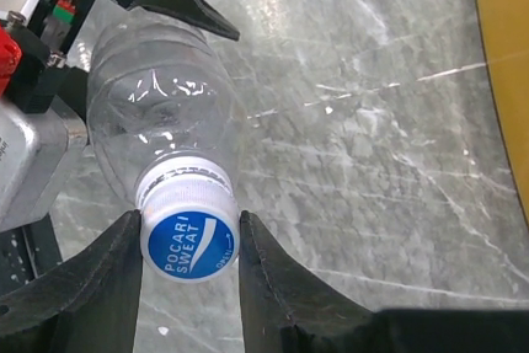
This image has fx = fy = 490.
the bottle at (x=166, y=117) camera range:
17 cm
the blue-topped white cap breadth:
3 cm
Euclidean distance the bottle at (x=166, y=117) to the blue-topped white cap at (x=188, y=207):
5 cm
